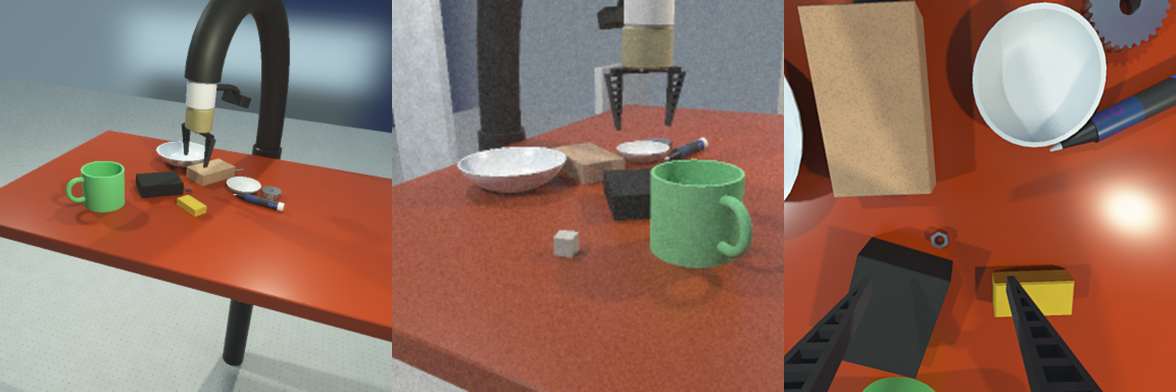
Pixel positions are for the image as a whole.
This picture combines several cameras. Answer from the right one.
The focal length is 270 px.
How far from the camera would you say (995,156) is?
20.1 centimetres

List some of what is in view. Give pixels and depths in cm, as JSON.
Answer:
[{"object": "block", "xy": [1040, 288], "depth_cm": 21.3}, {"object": "box", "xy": [897, 306], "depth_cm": 20.0}, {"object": "gear", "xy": [1124, 26], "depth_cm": 16.7}, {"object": "bowl", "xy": [1039, 75], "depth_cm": 18.2}, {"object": "nut", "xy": [937, 242], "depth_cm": 21.5}, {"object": "marker", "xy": [1152, 101], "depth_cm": 17.6}]

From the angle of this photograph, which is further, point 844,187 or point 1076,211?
point 1076,211

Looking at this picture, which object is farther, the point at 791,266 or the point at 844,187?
the point at 791,266

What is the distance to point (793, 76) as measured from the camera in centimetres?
18.0

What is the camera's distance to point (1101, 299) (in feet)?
0.788

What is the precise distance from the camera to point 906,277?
0.193 m

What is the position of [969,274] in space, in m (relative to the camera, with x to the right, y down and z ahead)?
(-0.009, 0.067, 0.229)

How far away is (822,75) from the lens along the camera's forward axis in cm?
15.4

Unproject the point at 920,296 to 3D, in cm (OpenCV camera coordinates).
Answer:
(-4.4, 7.4, 19.8)

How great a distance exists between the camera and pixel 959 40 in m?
0.178

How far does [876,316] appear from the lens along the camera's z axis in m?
0.202

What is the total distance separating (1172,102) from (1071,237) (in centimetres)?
11.4

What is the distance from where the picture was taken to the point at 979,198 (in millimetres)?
210

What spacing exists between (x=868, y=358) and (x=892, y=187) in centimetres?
14.4

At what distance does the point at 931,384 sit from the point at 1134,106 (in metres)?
0.296

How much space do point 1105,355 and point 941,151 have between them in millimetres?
242
